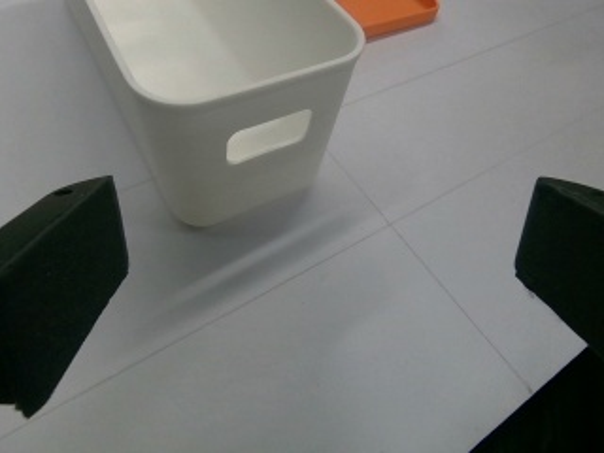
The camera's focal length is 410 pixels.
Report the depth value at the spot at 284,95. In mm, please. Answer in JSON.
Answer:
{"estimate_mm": 157}
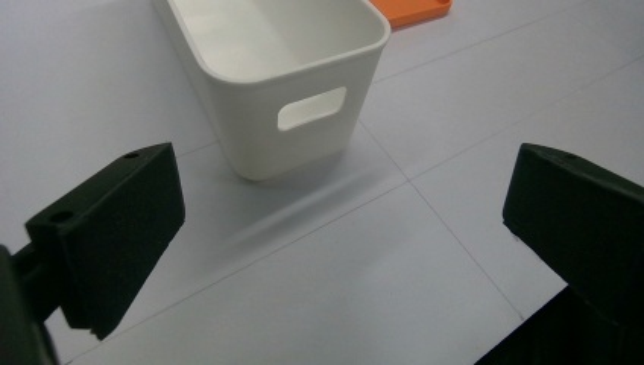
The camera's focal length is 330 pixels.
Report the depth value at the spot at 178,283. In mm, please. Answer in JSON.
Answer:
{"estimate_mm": 183}
